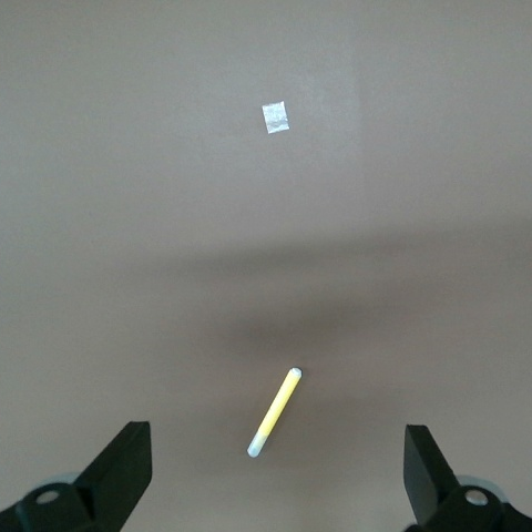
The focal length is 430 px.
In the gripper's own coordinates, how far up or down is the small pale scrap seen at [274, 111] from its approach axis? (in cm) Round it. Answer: The gripper's vertical error to the small pale scrap seen at [274, 111], expressed in its own frame, is 21 centimetres up.
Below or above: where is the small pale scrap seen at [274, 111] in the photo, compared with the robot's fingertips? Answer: The small pale scrap seen at [274, 111] appears above the robot's fingertips in the photo.
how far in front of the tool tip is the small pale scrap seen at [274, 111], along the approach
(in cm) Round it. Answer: Ignoring sideways offset, the small pale scrap seen at [274, 111] is ahead of the fingertips along the tool axis by 32 centimetres.
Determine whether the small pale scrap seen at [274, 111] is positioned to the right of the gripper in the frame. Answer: no
